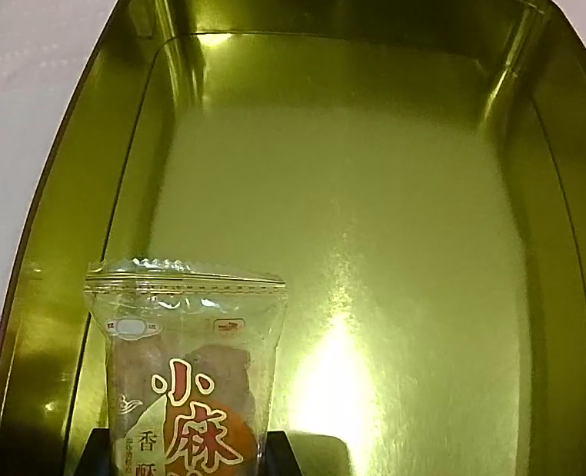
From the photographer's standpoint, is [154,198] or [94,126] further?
[154,198]

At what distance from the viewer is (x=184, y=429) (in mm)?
99

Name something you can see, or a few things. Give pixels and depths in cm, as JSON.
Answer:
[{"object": "gold tin", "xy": [338, 368], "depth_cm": 14.0}]

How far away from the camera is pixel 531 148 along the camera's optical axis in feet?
0.622

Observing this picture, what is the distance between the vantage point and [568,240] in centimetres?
16.9

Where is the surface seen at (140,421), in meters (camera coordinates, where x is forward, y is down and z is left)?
(0.098, 0.042, 0.034)

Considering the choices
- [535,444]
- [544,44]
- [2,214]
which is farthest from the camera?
[544,44]

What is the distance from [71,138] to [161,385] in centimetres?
7.4

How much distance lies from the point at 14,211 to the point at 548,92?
0.785ft

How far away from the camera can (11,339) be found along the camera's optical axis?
0.093 metres

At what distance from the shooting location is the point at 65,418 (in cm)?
11.4

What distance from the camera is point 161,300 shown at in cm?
11.2

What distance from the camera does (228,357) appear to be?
10.9cm

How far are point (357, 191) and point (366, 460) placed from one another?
92 millimetres

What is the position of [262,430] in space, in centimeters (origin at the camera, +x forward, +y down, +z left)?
(10.5, 4.5, 0.6)

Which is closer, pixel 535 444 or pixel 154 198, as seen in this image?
pixel 535 444

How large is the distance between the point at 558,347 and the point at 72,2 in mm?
294

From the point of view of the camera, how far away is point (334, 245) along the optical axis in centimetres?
16.0
